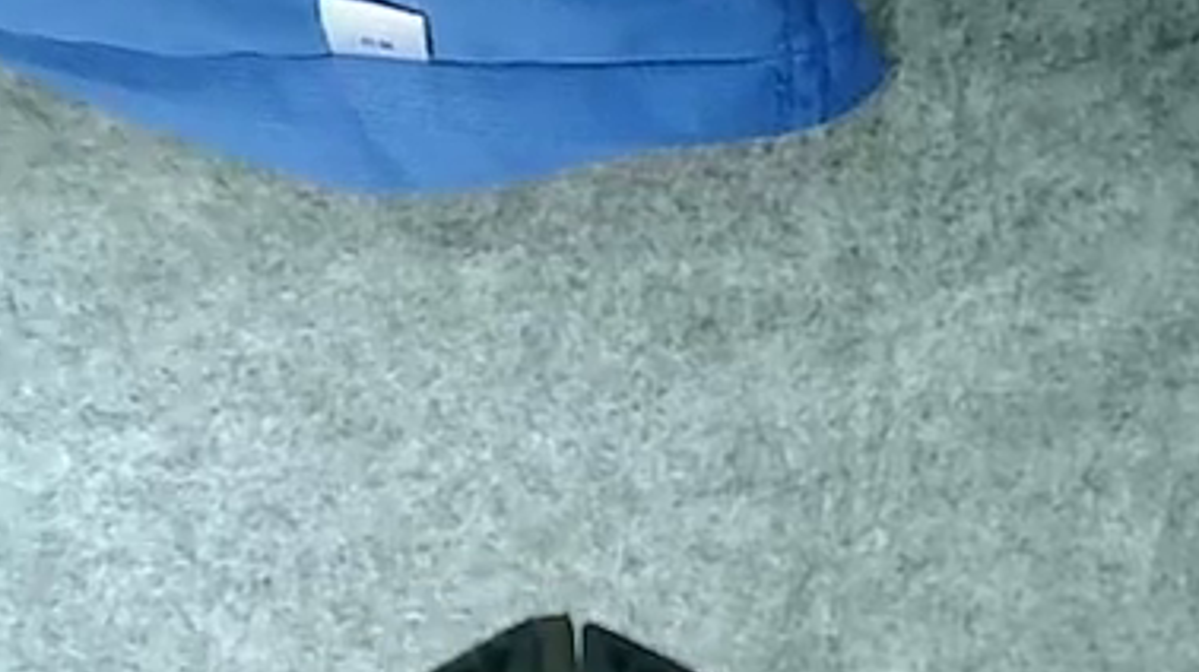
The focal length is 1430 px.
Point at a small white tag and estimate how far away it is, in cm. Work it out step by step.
Location: (379, 30)
Edges: (323, 23), (427, 32)
Size in the image = sqrt((427 - 323)**2 + (32 - 23)**2) = 104 px
Real size ~ 1.4 cm
Distance from the camera = focal length * real size / size in the image = 1430 * 1.4 / 104 = 19.2 cm
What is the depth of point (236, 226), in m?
0.235
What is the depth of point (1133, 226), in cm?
21.8
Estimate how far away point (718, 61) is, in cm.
19.9
